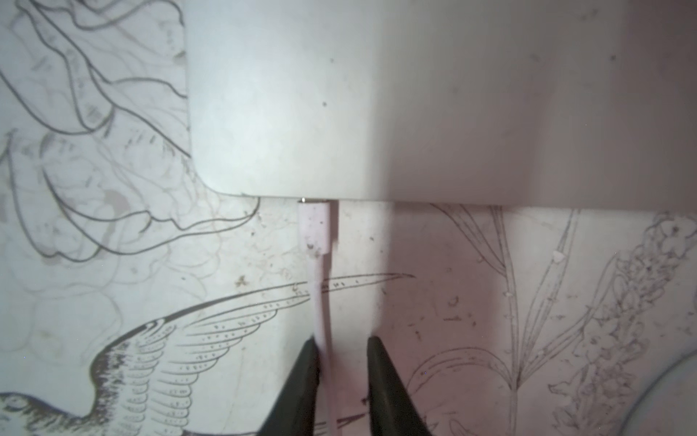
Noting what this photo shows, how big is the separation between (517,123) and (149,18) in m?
0.118

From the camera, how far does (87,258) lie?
8.3cm

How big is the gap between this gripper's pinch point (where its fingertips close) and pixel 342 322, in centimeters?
1.1

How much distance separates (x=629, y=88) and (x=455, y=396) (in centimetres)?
12.4

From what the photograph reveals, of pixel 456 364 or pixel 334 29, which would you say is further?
pixel 456 364

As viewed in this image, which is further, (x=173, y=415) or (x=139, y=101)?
(x=173, y=415)

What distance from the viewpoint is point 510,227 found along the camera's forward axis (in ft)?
0.314

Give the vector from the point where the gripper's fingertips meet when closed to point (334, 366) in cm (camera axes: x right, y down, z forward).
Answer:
(-0.4, 0.7, 0.4)

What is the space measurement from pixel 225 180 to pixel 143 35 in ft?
0.148

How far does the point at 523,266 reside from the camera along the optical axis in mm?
99

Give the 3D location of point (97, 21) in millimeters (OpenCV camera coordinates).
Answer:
(-71, -52, 71)

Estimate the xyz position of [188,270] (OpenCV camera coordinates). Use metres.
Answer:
(-0.054, 0.019, 0.086)

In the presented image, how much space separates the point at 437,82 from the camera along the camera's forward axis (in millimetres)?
77

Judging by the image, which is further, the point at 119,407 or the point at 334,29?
the point at 119,407

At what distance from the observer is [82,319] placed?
0.086 meters

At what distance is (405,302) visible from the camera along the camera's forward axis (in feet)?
0.318

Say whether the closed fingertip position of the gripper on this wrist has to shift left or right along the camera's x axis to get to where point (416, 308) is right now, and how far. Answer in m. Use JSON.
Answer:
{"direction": "right", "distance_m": 0.029}

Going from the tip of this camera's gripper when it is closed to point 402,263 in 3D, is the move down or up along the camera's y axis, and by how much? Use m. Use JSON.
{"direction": "up", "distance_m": 0.033}

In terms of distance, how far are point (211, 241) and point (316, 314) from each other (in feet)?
0.148

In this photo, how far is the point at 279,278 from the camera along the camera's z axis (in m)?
0.090

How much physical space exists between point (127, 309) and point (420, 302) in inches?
4.26

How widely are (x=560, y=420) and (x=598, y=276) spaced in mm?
68

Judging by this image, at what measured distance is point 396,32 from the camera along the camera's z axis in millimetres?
74

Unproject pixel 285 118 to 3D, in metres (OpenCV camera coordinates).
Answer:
(-0.018, -0.028, 0.077)

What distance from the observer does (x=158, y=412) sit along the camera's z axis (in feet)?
0.312
